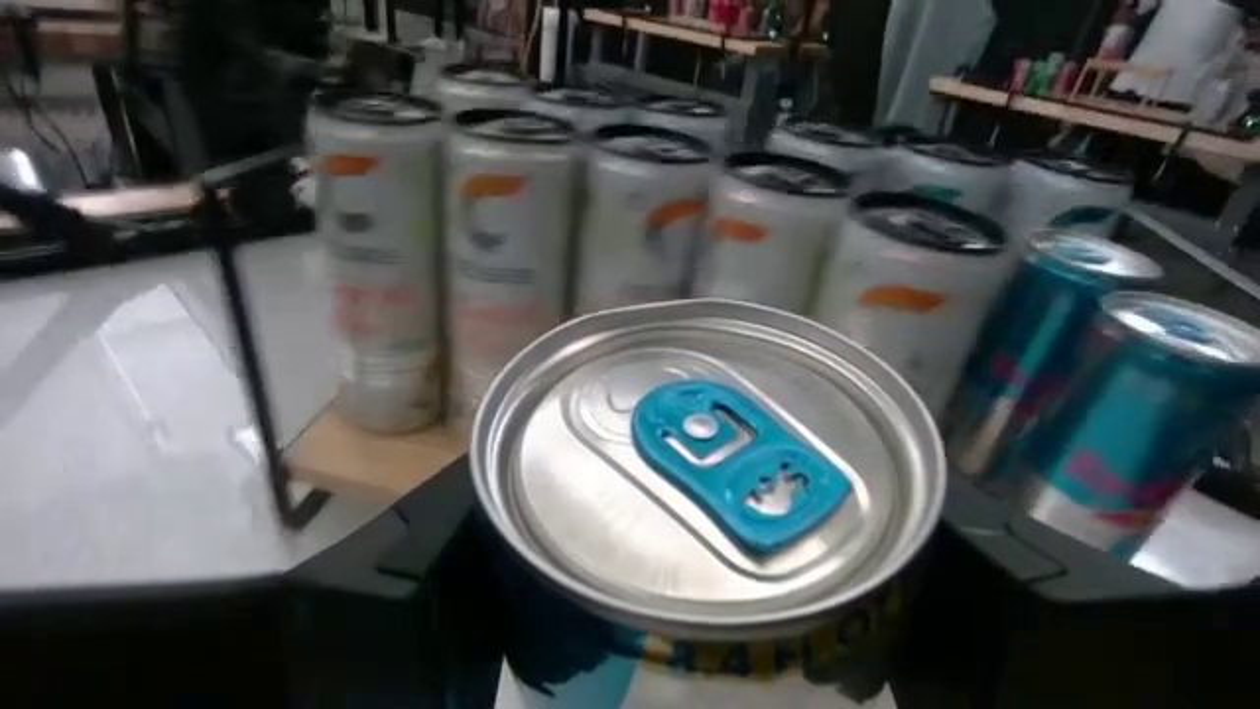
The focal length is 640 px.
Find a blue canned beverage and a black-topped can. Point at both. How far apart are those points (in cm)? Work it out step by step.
Blue canned beverage: pixel (1162, 392), depth ~ 21.3 cm
Black-topped can: pixel (916, 272), depth ~ 22.2 cm
Gap across the image ~ 9.0 cm
Depth gap = 22.2 - 21.3 = 0.9 cm
Total distance = sqrt(gap across the image**2 + depth gap**2) = sqrt(9.0**2 + 0.9**2) = 9.0 cm
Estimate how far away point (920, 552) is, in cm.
6.5
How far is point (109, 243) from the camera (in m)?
0.514
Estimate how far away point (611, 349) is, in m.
0.083
